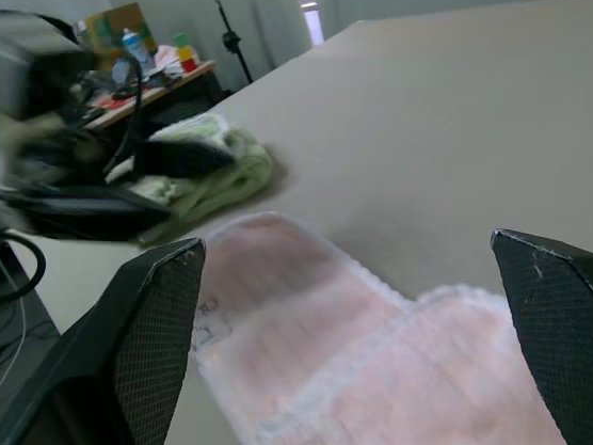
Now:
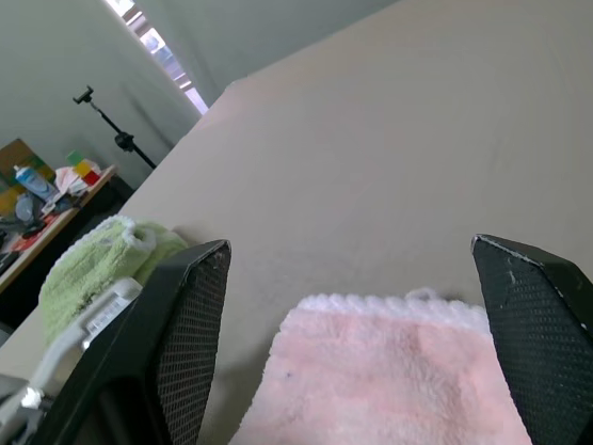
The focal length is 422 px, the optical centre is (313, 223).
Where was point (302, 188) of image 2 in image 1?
[400, 155]
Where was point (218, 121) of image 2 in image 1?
[332, 54]
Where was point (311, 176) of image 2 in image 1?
[414, 148]
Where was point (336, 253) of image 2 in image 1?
[417, 233]
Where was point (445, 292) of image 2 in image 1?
hidden
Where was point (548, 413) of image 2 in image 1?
on the gripper
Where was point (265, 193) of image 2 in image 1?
[360, 146]
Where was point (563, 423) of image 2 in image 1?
on the gripper
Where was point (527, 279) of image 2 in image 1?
on the gripper
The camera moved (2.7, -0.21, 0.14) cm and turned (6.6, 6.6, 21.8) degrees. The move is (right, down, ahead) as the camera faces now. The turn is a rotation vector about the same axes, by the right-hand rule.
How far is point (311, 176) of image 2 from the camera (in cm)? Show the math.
Match in image 1: (414, 148)
Lens distortion: small
Without the rotation = (414, 148) rotated by (-6.6, -6.6, -21.8) degrees = (339, 175)
Parallax in x = 339 - 311 = 28 px
Pixels from centre = 339 - 313 = 26 px
Depth = (focal length * move right - pixels from centre * move ahead) / parallax = (422 * 2.7 - 26 * 0.14) / 28 = (1139.4 - 3.64) / 28 = 1135.76 / 28 = 40.6 cm
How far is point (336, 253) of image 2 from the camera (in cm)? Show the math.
Match in image 1: (417, 233)
Lens distortion: small
Without the rotation = (417, 233) rotated by (-6.6, -6.6, -21.8) degrees = (373, 250)
Parallax in x = 373 - 336 = 37 px
Pixels from centre = 373 - 313 = 60 px
Depth = (focal length * move right - pixels from centre * move ahead) / parallax = (422 * 2.7 - 60 * 0.14) / 37 = (1139.4 - 8.4) / 37 = 1131 / 37 = 30.6 cm
